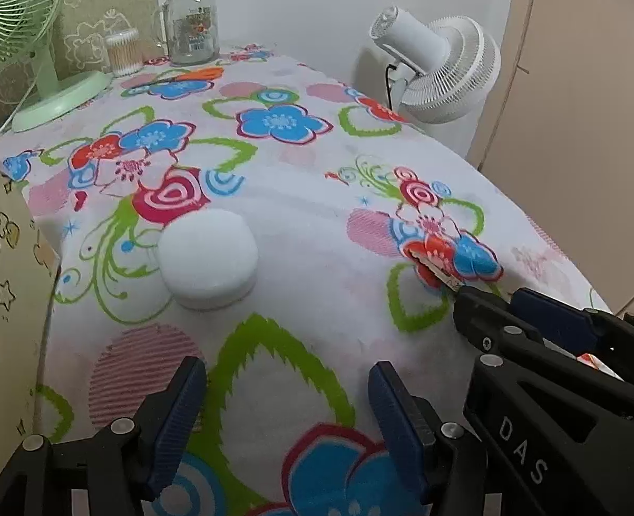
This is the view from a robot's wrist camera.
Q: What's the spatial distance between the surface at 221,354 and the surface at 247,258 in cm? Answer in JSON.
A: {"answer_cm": 4.4}
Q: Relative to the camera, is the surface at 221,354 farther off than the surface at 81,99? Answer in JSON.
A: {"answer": false}
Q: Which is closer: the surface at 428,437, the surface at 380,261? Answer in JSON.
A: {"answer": "surface at 428,437"}
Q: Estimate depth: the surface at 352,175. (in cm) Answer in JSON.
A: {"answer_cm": 21.8}
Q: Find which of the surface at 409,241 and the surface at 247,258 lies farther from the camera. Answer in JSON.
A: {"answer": "surface at 409,241"}
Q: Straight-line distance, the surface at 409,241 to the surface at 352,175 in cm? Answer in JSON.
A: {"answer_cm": 6.7}
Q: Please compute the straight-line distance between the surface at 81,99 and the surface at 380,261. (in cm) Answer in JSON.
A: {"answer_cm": 43.8}
